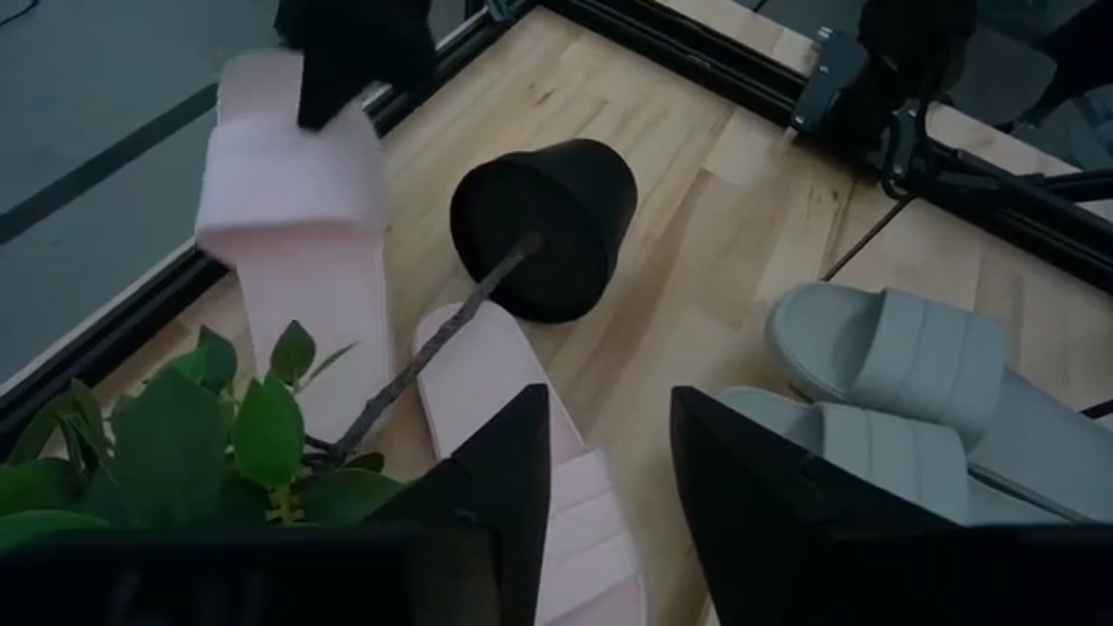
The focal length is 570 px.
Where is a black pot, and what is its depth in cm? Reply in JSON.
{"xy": [553, 192], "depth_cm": 34.5}
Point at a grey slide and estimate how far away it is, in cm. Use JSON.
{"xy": [891, 353], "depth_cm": 34.4}
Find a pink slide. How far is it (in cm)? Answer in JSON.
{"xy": [484, 366], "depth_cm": 36.8}
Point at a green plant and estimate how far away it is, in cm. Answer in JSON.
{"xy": [199, 463], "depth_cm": 15.3}
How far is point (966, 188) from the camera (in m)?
0.564
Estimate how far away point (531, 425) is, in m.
0.086
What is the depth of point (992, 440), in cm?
35.1
